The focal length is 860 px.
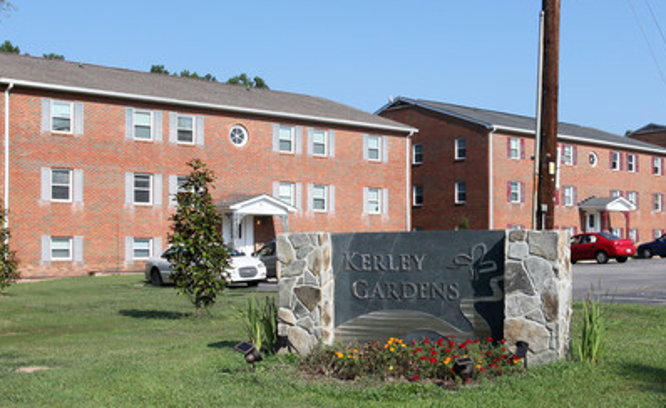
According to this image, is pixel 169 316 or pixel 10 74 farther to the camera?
pixel 10 74

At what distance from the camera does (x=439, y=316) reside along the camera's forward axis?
28.6 ft

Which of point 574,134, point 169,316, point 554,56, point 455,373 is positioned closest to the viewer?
point 455,373

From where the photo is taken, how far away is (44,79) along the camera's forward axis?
112 feet

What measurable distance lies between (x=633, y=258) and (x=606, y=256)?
7731 millimetres

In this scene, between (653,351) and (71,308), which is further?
(71,308)

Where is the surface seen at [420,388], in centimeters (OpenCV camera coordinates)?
(76, 160, 739)

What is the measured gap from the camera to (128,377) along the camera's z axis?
848cm

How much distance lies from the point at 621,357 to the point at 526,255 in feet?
5.45

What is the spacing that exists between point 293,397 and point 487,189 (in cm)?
4243

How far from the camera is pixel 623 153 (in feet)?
193

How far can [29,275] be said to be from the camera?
109 feet

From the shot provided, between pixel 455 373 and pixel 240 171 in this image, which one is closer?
pixel 455 373

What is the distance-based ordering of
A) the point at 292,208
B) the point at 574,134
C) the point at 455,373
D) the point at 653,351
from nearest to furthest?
1. the point at 455,373
2. the point at 653,351
3. the point at 292,208
4. the point at 574,134

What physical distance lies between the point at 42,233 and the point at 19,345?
22.7 m

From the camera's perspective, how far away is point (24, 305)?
1975 centimetres

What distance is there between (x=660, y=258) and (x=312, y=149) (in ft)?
66.4

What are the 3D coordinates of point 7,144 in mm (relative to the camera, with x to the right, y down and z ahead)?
(-12326, -2254, 32924)

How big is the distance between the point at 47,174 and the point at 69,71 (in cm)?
556

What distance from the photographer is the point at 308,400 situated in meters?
7.30

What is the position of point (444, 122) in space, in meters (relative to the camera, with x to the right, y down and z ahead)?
(6.74, -4.91, 51.63)

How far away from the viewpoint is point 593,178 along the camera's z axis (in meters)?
56.1

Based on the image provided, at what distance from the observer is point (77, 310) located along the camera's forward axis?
712 inches
